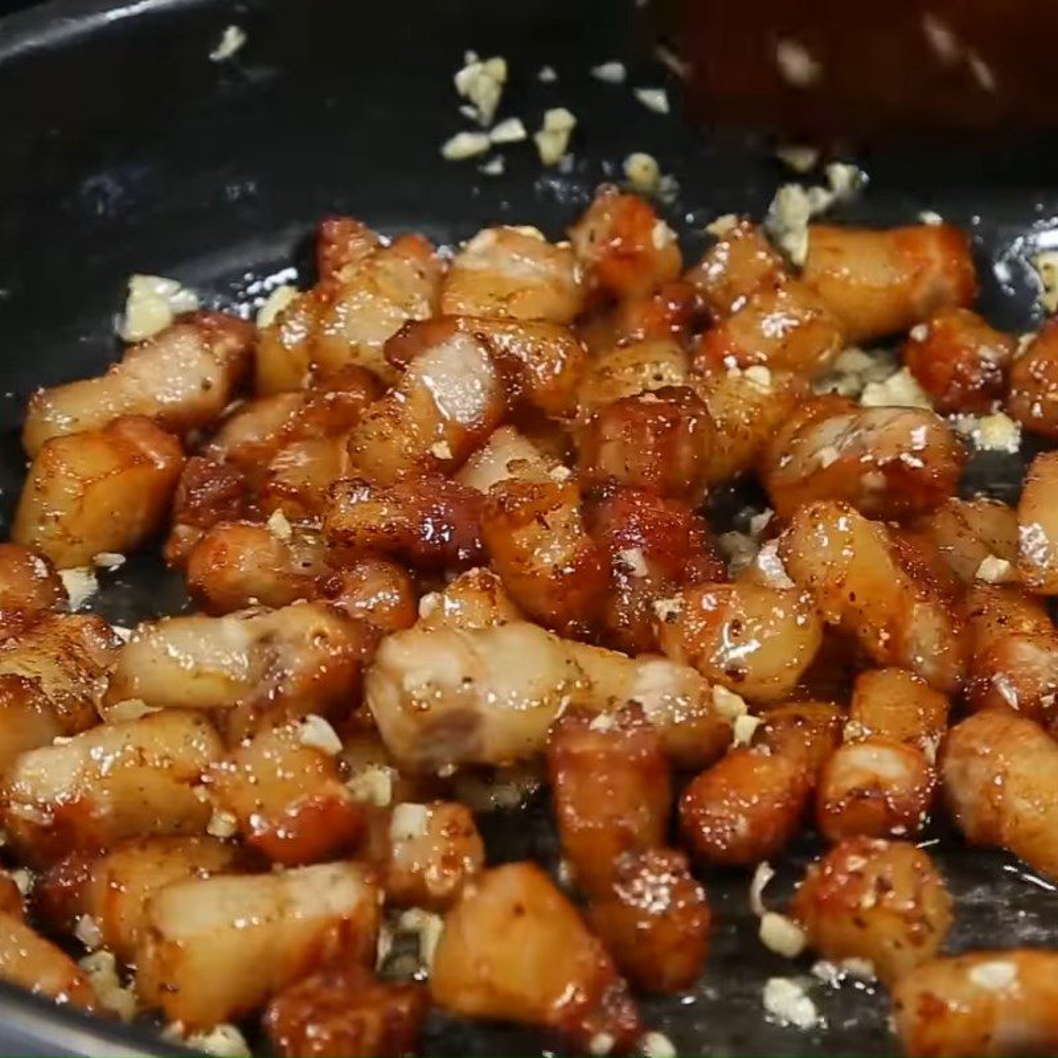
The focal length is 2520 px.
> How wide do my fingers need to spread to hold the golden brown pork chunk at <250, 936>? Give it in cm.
1.4 cm
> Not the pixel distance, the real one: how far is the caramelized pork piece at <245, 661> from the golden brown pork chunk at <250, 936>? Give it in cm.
4.0 cm
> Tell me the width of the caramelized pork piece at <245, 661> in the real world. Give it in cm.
1.3 cm
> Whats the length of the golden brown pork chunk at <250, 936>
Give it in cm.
2.9 cm
